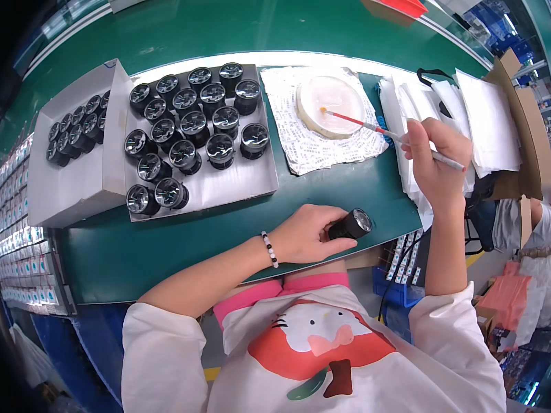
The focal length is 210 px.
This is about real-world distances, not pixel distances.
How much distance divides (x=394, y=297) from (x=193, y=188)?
1.145 metres

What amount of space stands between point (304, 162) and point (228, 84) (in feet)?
0.561

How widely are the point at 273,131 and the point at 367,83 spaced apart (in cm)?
24.1

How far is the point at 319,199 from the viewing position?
12.38 inches

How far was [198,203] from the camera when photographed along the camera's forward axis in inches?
10.82

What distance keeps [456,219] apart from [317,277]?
398 millimetres

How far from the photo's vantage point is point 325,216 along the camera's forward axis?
248 millimetres

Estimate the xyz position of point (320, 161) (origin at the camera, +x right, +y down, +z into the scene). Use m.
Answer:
(0.068, -0.069, 0.315)

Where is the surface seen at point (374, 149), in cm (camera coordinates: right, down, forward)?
(17.4, -10.4, 33.8)

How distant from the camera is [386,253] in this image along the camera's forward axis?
864mm

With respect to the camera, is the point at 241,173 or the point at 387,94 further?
the point at 387,94

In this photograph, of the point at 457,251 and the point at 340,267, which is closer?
the point at 457,251

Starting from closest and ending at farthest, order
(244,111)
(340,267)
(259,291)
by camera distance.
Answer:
(244,111), (259,291), (340,267)

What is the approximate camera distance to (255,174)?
29.5cm

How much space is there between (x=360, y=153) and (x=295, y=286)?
13.64 inches

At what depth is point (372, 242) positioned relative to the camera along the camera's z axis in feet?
1.080

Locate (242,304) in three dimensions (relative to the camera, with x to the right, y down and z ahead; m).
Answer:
(-0.077, 0.209, 0.420)

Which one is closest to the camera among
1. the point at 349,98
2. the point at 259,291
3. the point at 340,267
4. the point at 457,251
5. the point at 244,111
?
the point at 457,251

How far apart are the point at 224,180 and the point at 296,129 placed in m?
0.136

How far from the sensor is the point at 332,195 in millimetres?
317

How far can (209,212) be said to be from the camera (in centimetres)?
28.6

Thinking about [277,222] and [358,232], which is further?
[277,222]

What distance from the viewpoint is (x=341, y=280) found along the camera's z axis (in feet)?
1.653
